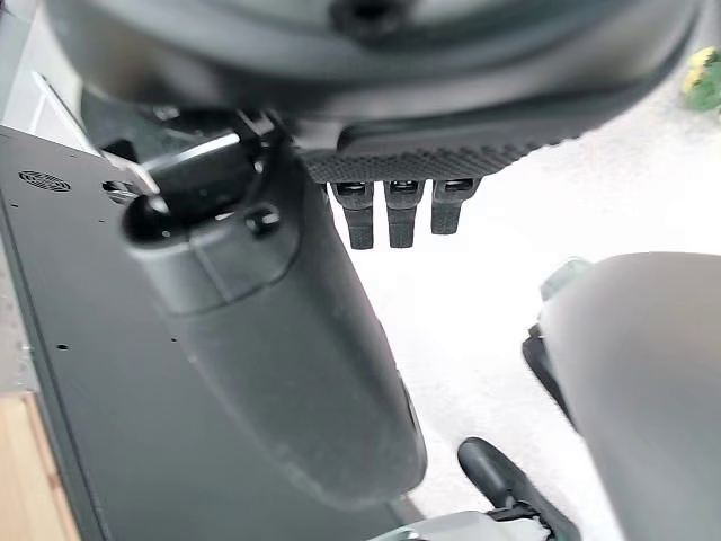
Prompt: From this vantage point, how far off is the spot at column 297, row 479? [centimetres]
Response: 6.8 centimetres

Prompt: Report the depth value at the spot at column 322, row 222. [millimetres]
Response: 61 millimetres

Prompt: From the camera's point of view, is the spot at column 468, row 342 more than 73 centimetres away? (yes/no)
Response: no

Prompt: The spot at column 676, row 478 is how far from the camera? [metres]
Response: 0.125 metres

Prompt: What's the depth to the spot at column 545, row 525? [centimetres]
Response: 45.5 centimetres

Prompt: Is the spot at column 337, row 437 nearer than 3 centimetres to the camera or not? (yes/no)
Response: no

